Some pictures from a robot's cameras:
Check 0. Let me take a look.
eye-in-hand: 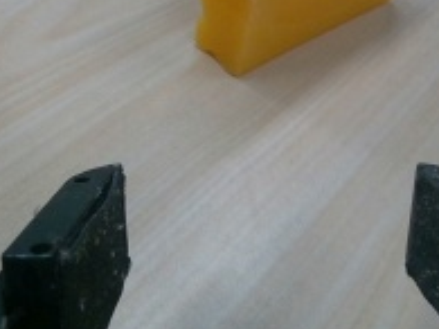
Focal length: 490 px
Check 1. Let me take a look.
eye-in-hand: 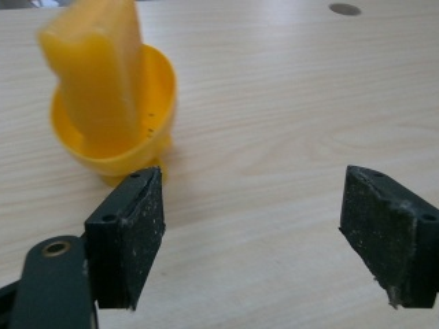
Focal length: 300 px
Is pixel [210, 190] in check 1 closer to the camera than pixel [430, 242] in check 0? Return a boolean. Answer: False
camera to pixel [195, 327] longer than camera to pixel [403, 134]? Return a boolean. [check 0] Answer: False
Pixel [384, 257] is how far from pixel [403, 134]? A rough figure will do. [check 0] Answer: 6 centimeters
